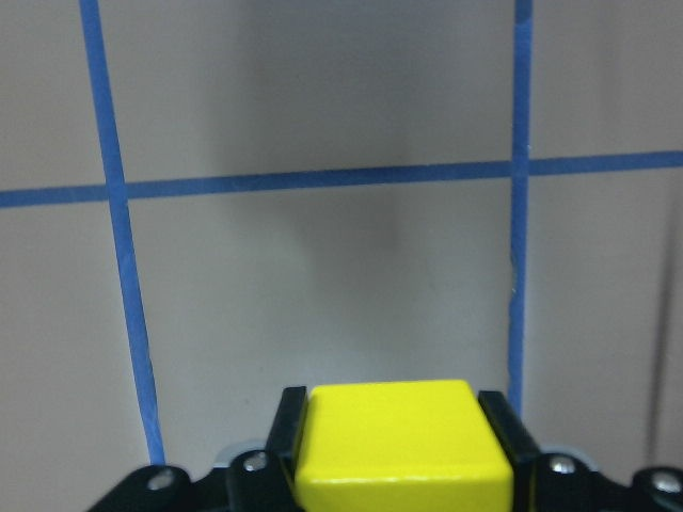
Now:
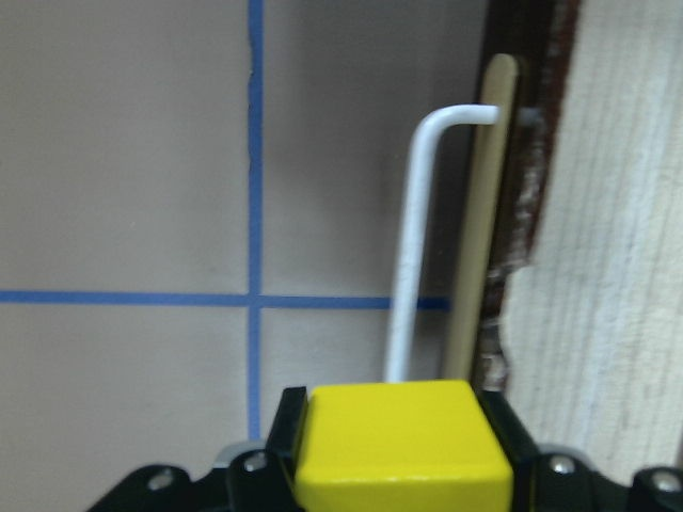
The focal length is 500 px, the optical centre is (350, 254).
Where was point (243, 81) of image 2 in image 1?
[505, 301]
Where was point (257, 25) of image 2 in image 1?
[520, 244]
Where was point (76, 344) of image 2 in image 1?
out of view
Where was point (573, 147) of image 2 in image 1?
out of view
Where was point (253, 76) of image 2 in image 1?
[515, 294]
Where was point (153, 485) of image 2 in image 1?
on the gripper
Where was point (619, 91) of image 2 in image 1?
out of view
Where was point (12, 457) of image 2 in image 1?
out of view
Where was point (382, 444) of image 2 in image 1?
moved
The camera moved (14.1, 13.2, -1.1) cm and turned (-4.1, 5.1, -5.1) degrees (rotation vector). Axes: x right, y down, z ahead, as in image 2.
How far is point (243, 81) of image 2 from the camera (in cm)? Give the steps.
Match in image 1: (505, 301)
Lens distortion: small
With the camera's turn undone = (505, 301) rotated by (4.1, -5.1, 5.1) degrees = (454, 276)
Parallax in x = 454 − 243 = 211 px
Pixels from centre = 454 − 350 = 104 px
Depth = (focal length × move right − pixels from centre × move ahead) / parallax = (500 × 14.1 − 104 × (-1.1)) / 211 = (7050 − (-114.4)) / 211 = 7164.4 / 211 = 34.0 cm
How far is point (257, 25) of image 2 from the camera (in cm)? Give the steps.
Match in image 1: (520, 244)
Lens distortion: small
With the camera's turn undone = (520, 244) rotated by (4.1, -5.1, 5.1) degrees = (474, 222)
Parallax in x = 474 − 257 = 217 px
Pixels from centre = 474 − 350 = 124 px
Depth = (focal length × move right − pixels from centre × move ahead) / parallax = (500 × 14.1 − 124 × (-1.1)) / 217 = (7050 − (-136.4)) / 217 = 7186.4 / 217 = 33.1 cm
